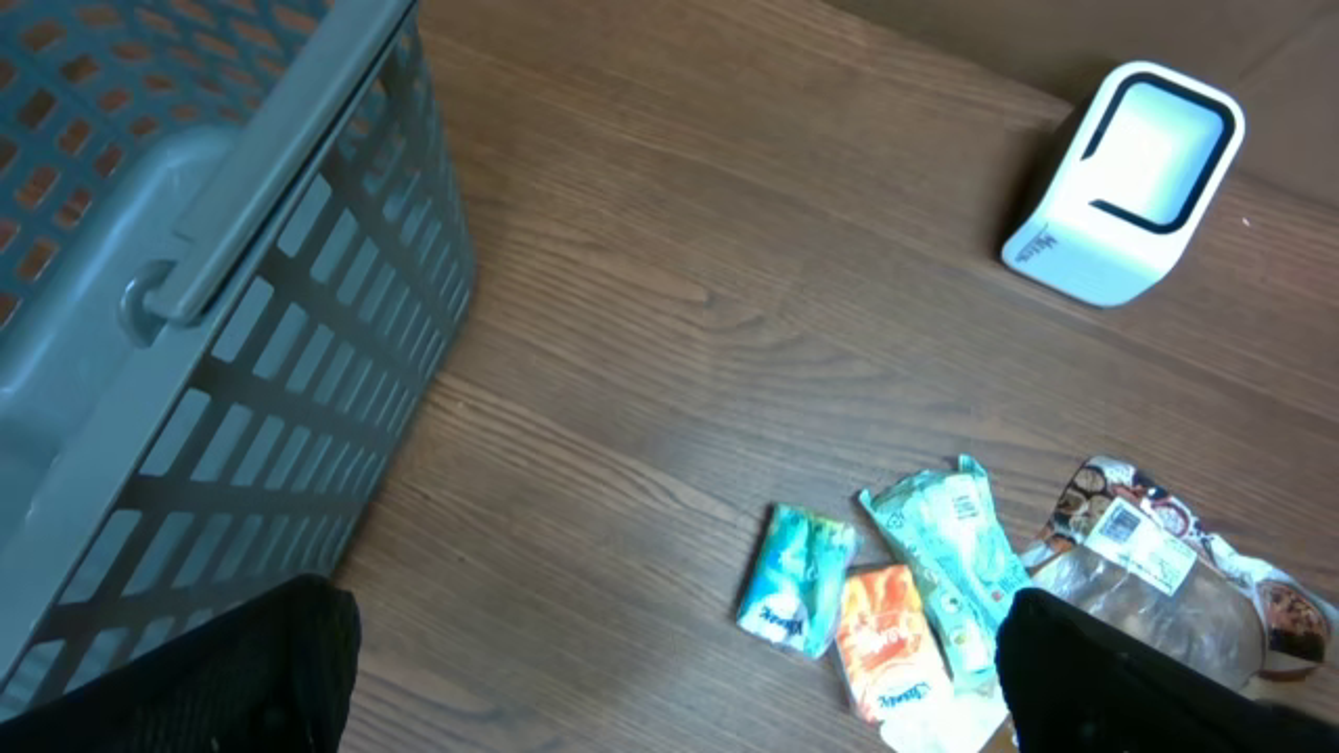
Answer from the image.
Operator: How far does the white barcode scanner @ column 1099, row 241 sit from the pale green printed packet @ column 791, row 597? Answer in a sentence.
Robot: The distance of the pale green printed packet @ column 791, row 597 from the white barcode scanner @ column 1099, row 241 is about 28.5cm.
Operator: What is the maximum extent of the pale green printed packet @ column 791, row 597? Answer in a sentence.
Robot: A ruler laid along the pale green printed packet @ column 791, row 597 would read about 7.5cm.
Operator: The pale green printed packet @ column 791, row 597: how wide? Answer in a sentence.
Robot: The breadth of the pale green printed packet @ column 791, row 597 is about 4.9cm.
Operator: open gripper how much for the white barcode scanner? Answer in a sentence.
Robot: Width-wise, the white barcode scanner comes in at 8.9cm.
